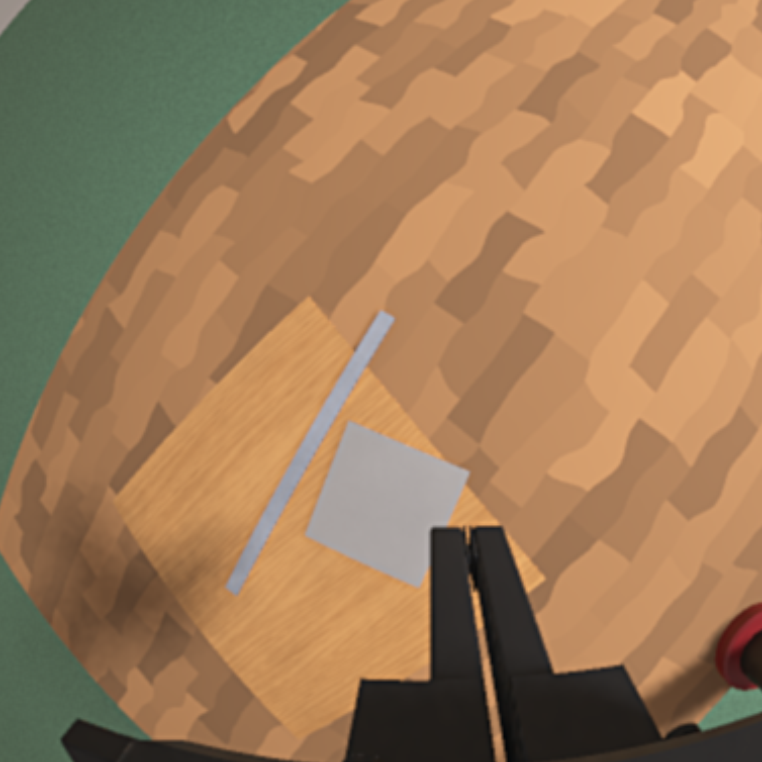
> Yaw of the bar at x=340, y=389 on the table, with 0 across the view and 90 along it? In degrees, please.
58 deg
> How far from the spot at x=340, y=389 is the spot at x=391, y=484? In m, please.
0.09 metres
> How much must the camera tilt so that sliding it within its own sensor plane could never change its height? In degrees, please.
13 deg
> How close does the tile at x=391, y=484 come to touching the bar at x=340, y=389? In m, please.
0.01 metres
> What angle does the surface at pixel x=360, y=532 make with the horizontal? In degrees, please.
0 deg
